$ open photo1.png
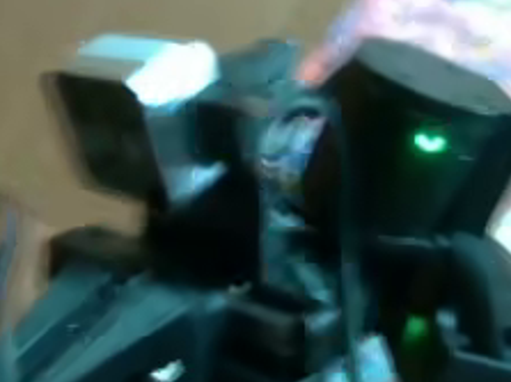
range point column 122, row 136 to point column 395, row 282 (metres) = 0.14
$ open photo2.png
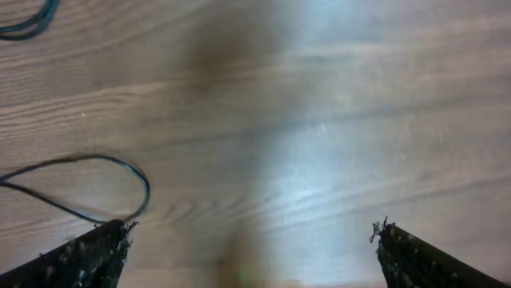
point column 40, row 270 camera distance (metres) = 0.06
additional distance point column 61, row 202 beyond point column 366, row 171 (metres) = 0.06
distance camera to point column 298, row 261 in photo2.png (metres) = 0.38
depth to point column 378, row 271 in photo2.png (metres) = 0.38
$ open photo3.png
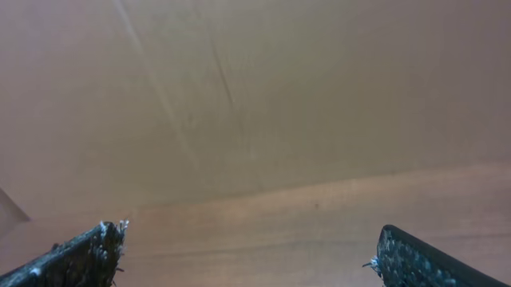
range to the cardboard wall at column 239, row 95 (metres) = 0.52
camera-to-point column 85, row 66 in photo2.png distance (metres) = 0.27
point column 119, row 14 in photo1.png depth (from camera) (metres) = 0.79
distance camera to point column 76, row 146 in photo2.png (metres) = 0.32
